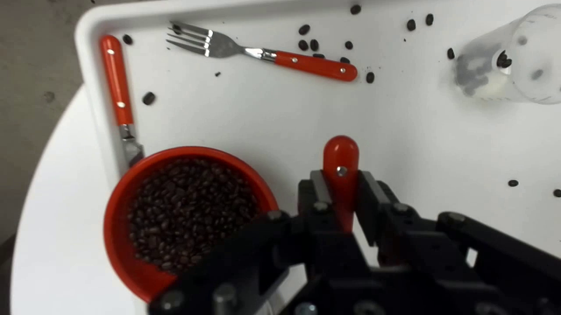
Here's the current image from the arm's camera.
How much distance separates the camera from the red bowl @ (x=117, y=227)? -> 306 millimeters
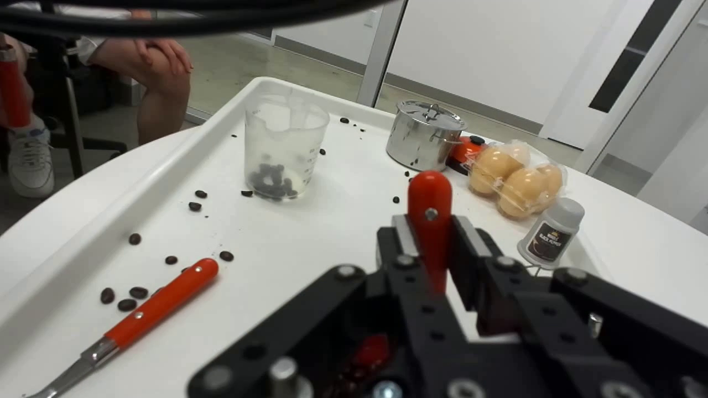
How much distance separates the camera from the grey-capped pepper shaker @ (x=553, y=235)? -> 409 millimeters
